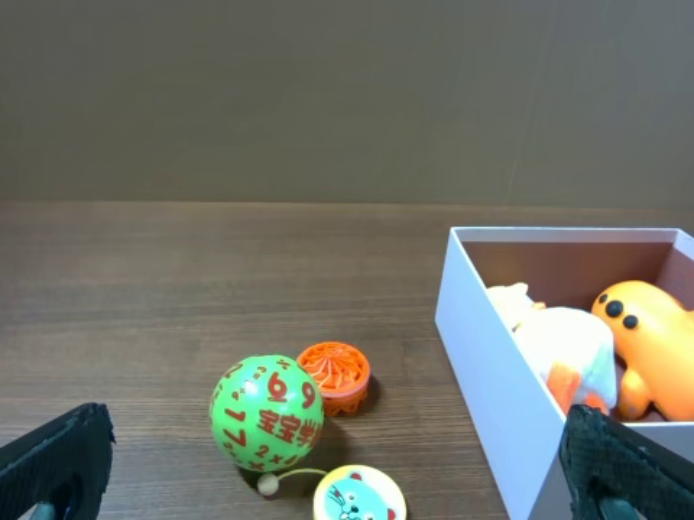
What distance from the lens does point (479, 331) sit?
308 mm

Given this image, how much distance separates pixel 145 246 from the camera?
0.511 metres

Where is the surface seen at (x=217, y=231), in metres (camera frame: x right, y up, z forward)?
(-0.151, 0.033, 0.545)

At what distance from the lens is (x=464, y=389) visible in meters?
0.335

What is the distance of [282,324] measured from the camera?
402 millimetres

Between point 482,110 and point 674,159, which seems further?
point 674,159

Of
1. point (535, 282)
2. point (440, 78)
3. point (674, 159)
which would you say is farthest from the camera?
point (674, 159)

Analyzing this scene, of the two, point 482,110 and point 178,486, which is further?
point 482,110

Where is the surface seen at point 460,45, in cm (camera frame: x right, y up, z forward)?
(13.2, 25.0, 54.6)

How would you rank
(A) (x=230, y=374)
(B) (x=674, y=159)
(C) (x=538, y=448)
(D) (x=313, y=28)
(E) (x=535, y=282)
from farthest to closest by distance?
(B) (x=674, y=159) → (D) (x=313, y=28) → (E) (x=535, y=282) → (A) (x=230, y=374) → (C) (x=538, y=448)

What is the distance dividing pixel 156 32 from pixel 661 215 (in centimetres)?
68.3

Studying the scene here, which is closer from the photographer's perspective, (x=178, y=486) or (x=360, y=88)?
(x=178, y=486)

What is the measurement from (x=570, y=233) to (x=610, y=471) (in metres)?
0.328

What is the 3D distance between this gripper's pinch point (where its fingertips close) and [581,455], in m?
0.047

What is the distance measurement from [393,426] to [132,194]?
1.573ft

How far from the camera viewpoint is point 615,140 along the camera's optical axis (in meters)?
0.614

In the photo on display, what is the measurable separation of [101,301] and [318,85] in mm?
339

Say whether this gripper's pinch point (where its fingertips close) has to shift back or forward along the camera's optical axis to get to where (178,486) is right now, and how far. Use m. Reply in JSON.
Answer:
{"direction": "forward", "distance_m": 0.173}

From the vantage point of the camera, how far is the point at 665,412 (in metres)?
0.315

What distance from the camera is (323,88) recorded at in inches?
22.13

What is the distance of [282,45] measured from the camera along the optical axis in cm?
53.6

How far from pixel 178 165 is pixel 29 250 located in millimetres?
197

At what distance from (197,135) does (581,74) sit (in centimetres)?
47.6

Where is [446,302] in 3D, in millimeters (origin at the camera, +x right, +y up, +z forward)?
(80, -34, 380)

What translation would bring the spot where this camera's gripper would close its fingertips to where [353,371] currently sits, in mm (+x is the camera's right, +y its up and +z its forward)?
(7, -43, 229)

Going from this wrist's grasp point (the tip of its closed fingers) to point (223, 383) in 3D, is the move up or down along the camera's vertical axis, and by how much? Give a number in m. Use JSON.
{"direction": "down", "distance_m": 0.036}

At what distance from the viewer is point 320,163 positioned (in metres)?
0.608
